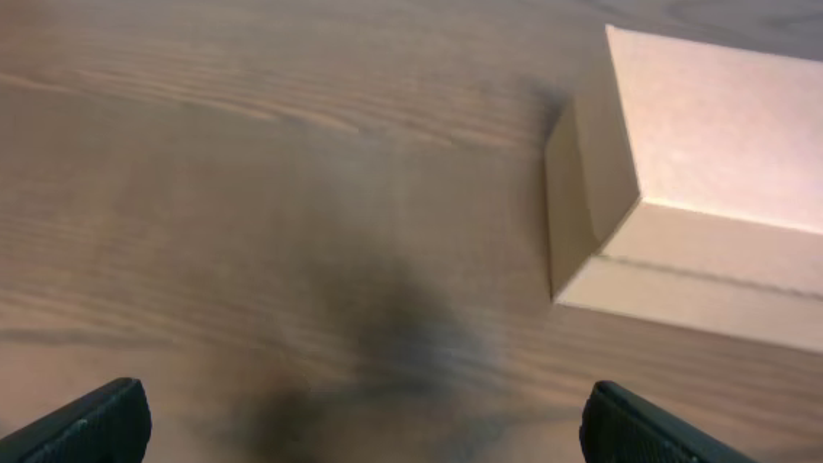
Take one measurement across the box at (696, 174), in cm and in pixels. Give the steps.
Physical size ≈ 15.7 cm
Opposite edges: (671, 323), (719, 46)
Size in the image = √((719 - 671)² + (323 - 46)²) = 281 px
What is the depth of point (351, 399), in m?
0.24
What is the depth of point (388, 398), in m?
0.24
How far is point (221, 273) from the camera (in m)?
0.28
